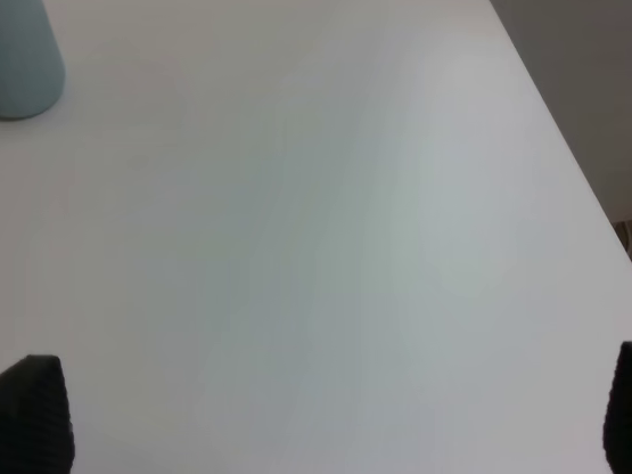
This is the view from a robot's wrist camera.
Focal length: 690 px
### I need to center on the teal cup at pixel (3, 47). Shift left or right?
Left

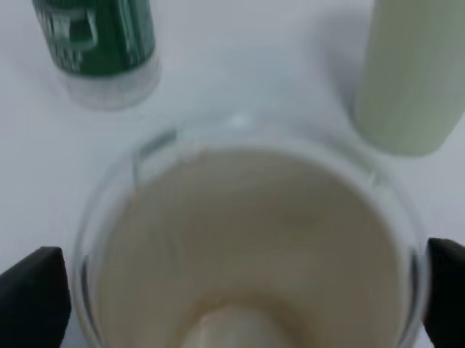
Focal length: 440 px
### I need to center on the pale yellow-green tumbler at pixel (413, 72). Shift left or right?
Right

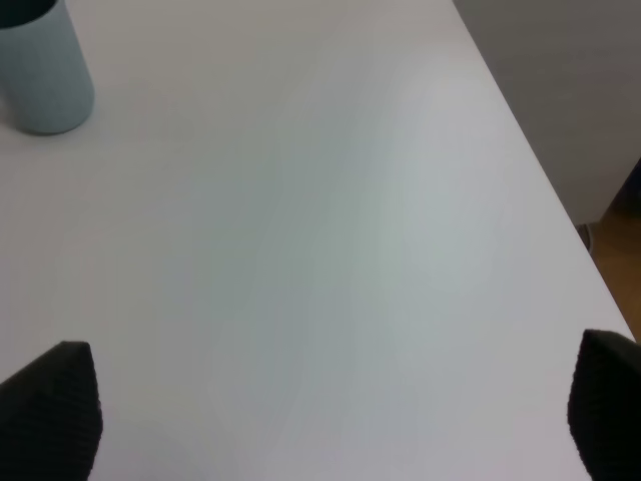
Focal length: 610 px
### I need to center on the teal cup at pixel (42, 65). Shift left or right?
Left

